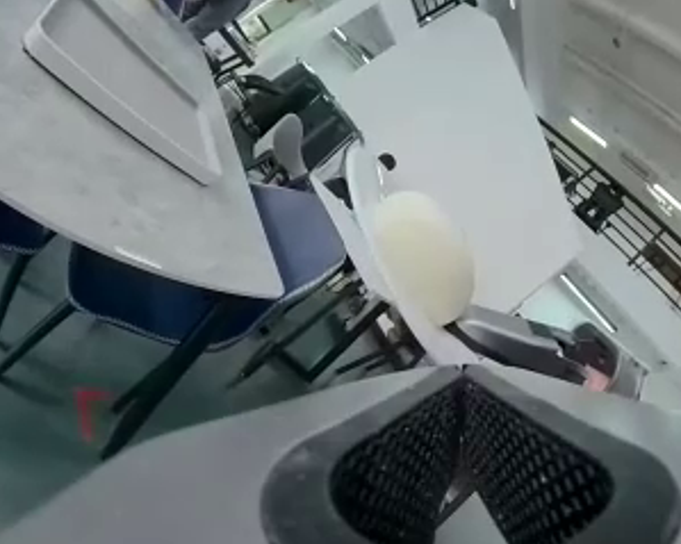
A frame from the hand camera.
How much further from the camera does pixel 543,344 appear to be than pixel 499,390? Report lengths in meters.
0.13
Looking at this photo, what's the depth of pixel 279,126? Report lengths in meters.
1.79
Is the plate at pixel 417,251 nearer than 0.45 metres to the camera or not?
Yes
